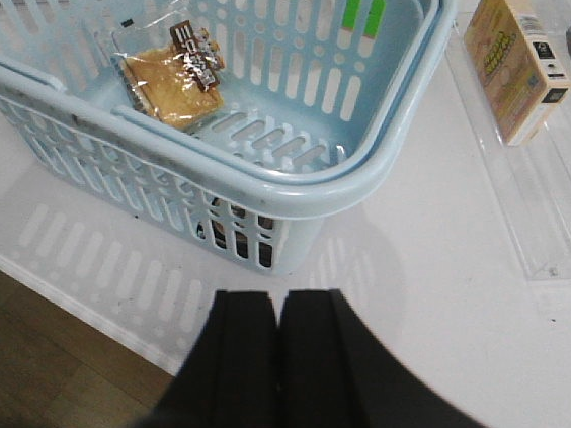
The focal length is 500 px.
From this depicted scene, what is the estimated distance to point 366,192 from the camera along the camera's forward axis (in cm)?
25.8

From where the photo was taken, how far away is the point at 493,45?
1.674 feet

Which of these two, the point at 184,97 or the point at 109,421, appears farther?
the point at 109,421

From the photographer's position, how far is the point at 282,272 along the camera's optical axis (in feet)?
1.31

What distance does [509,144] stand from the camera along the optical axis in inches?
19.61

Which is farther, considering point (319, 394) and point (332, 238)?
point (332, 238)

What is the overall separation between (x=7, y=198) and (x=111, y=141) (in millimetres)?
233

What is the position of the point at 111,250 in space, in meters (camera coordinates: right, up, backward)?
(-0.145, -0.030, -0.416)

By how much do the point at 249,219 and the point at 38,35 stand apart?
238mm

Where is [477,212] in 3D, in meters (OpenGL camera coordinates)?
(0.175, 0.001, -0.465)

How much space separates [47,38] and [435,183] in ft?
1.19

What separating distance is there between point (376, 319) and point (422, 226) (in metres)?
0.10

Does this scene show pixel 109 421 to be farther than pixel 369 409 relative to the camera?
Yes

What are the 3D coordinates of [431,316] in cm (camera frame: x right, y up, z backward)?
(11.7, -8.2, -41.1)

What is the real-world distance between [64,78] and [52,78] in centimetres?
19.0

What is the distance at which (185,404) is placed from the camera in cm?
7.8

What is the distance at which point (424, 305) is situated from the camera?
0.42 m

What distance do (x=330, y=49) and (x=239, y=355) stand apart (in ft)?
1.21

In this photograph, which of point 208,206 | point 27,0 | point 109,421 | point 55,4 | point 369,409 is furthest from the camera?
point 109,421

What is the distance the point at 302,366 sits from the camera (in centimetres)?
8.9

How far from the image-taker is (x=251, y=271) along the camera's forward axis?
1.364 ft

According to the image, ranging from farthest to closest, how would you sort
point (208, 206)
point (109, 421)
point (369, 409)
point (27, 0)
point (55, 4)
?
point (109, 421) → point (55, 4) → point (27, 0) → point (208, 206) → point (369, 409)

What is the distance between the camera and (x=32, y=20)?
387 millimetres
